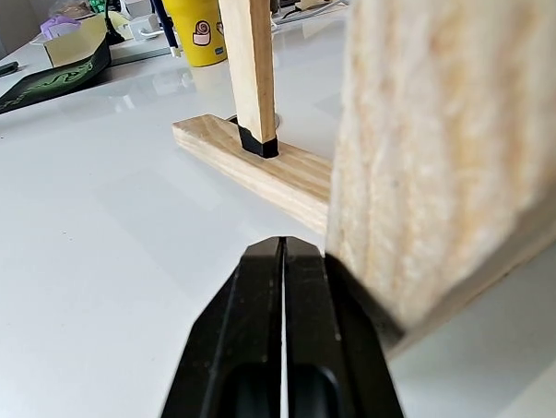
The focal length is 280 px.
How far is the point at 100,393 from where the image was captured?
0.11 metres

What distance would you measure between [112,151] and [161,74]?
255 mm

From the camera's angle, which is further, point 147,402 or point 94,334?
point 94,334

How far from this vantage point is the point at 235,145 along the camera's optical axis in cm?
21.0

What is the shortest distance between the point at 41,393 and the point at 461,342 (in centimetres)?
16.7

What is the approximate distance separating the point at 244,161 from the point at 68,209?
0.14 m

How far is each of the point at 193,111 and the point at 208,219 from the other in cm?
19.6

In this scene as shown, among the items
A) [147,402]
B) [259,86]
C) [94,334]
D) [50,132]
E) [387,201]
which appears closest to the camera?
[387,201]

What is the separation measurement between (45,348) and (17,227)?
124 millimetres

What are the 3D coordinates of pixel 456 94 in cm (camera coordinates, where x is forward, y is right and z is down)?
(5.2, 3.2, -2.0)

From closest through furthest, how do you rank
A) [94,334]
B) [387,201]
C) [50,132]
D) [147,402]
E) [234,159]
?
1. [387,201]
2. [147,402]
3. [94,334]
4. [234,159]
5. [50,132]

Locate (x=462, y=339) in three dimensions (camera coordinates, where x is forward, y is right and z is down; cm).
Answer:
(9.9, 6.7, 4.8)

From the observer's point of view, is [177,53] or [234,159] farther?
[177,53]

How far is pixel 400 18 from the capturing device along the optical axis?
0.175ft

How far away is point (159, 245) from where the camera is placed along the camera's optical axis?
167 millimetres

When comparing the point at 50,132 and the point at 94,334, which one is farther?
the point at 50,132

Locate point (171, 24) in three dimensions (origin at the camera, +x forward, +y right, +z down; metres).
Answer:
(0.451, -0.165, -0.283)

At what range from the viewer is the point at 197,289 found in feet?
0.45

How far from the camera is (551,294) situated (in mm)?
106

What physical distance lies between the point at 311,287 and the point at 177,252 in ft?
0.38

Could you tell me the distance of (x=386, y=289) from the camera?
0.07 metres

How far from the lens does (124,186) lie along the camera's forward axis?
22.5 centimetres

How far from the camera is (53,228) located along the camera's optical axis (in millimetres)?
197
